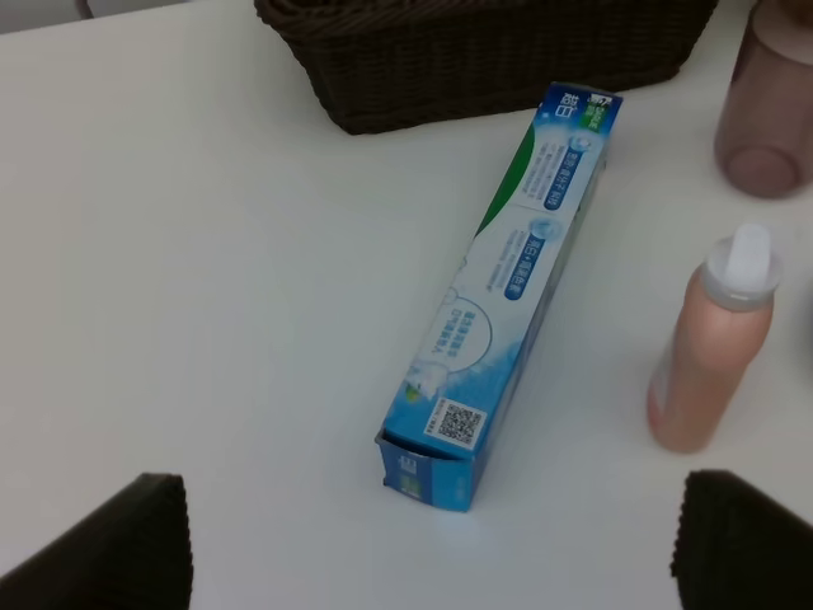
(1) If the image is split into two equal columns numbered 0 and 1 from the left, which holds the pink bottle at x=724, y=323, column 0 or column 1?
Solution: Column 1
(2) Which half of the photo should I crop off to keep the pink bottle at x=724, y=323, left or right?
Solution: Left
